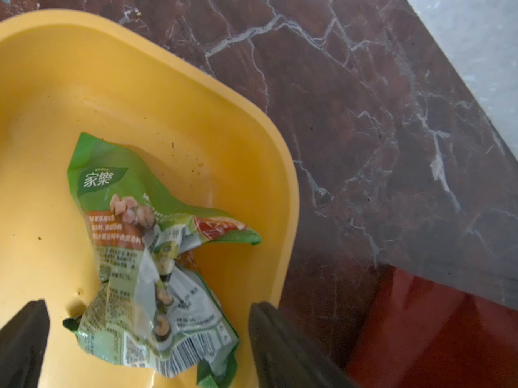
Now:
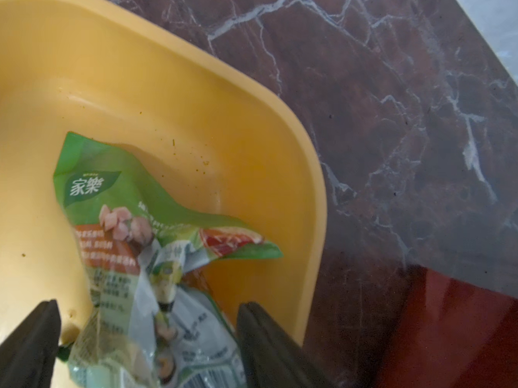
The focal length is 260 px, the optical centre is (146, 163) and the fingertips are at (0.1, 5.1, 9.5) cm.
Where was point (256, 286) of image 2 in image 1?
[240, 270]
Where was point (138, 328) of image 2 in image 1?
[142, 293]
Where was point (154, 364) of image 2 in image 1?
[154, 323]
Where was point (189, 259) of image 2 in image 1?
[184, 240]
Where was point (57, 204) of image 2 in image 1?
[71, 194]
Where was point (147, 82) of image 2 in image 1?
[153, 93]
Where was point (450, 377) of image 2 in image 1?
[408, 360]
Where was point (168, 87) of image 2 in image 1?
[171, 98]
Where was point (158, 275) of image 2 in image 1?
[159, 254]
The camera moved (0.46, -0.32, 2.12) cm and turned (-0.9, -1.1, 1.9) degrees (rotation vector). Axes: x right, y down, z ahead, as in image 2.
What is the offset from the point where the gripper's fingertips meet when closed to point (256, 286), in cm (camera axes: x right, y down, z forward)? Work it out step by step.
Match in image 1: (240, 270)
Lens distortion: small
Without the rotation = (240, 270) rotated by (0.9, 1.1, -1.9) degrees = (249, 263)
Parallax in y = 263 - 286 = -23 px
Pixels from centre = 263 - 163 = 100 px
Depth = (focal length * move down - pixels from centre * move ahead) / parallax = (260 * (-0.32) - 100 * 2.12) / (-23) = (-83.2 - 212) / (-23) = -295.2 / (-23) = 12.8 cm
Right of the camera ~ 5.4 cm
Down from the camera ~ 5.7 cm
Offset = (right, down, depth) - fingertips = (5.4, 5.7, 12.8) - (0.1, 5.1, 9.5) = (5.3, 0.6, 3.3) cm
If I closed now, would that point be between the fingertips? no
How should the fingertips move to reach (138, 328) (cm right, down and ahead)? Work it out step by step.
Match in image 1: (142, 293)
Lens distortion: small
Without the rotation = (142, 293) rotated by (0.9, 1.1, -1.9) degrees = (151, 288)
Parallax in y = 288 - 328 = -40 px
Pixels from centre = 288 - 163 = 125 px
Depth = (focal length * move down - pixels from centre * move ahead) / parallax = (260 * (-0.32) - 125 * 2.12) / (-40) = (-83.2 - 265) / (-40) = -348.2 / (-40) = 8.7 cm
Right of the camera ~ -0.3 cm
Down from the camera ~ 5.2 cm
Offset = (right, down, depth) - fingertips = (-0.3, 5.2, 8.7) - (0.1, 5.1, 9.5) = (-0.4, 0.1, -0.8) cm
If I closed now, would that point be between the fingertips? yes
